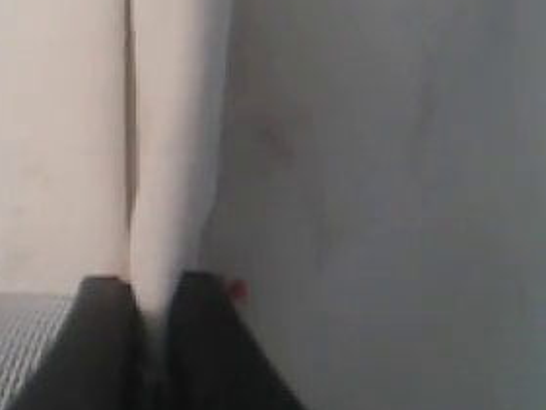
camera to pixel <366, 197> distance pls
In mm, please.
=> 164 mm.
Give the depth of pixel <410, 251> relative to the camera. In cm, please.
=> 16.5 cm.
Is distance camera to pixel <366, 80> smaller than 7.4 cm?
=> No.
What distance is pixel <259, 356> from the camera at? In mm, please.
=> 99 mm.
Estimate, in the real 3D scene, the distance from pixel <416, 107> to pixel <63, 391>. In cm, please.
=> 9.5 cm.
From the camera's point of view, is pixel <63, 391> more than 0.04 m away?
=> Yes.
